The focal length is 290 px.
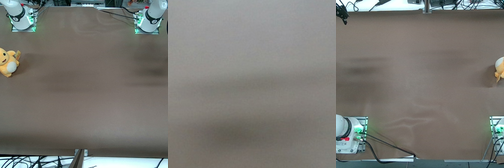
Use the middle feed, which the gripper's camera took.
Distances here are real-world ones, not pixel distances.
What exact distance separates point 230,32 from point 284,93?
0.144 m

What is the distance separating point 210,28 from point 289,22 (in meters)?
0.134

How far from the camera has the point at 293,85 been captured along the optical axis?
1.711 feet

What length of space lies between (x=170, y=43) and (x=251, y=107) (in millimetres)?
184

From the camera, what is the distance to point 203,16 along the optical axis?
495 mm

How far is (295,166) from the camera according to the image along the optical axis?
56.4 cm

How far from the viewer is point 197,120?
21.49 inches

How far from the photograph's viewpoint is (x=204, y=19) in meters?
0.496

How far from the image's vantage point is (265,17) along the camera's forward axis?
49.2cm

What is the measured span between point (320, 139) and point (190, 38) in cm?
30.2

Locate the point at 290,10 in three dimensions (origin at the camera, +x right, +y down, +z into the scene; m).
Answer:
(0.064, -0.122, 0.488)

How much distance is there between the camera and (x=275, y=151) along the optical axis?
1.827ft

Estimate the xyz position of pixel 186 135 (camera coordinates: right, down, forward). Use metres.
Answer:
(-0.127, 0.099, 0.555)

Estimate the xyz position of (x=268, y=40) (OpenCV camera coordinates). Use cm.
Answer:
(2.8, -7.3, 50.2)

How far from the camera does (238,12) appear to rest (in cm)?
49.1

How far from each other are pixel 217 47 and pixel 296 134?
21.8 cm

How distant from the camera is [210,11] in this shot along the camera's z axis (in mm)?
492
